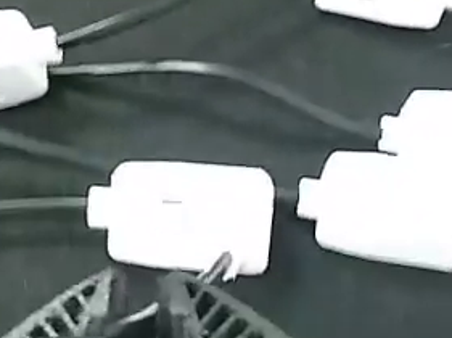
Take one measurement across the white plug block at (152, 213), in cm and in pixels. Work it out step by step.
True size ≈ 5.6 cm
Opposite edges: (87, 208), (270, 223)
Apparent size = √((270 - 87)² + (223 - 208)²) = 184 px
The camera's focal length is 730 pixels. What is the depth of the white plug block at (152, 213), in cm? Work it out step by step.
Depth = focal length × true size / apparent size = 730 × 5.6 / 184 = 22.2 cm
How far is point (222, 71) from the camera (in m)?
0.264
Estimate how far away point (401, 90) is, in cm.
27.4
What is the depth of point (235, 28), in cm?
28.2
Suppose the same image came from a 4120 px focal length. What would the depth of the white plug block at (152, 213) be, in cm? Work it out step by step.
Depth = focal length × true size / apparent size = 4120 × 5.6 / 184 = 125.4 cm
